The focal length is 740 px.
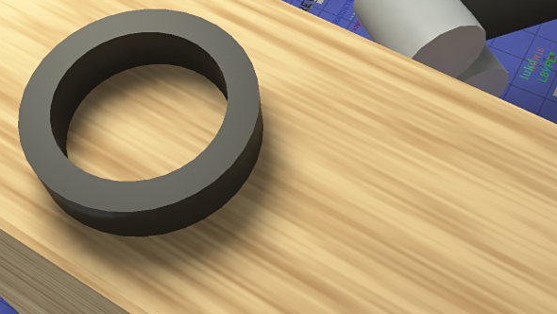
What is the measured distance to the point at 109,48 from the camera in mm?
337

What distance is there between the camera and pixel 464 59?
0.818 m

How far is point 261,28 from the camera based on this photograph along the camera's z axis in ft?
1.188

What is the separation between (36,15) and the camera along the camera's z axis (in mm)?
373

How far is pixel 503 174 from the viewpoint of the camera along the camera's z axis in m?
0.316

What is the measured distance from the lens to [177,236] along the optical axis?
1.014ft

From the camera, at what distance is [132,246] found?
30.8 centimetres

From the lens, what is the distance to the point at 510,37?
1.178 m

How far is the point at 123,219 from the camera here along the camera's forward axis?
29.6cm
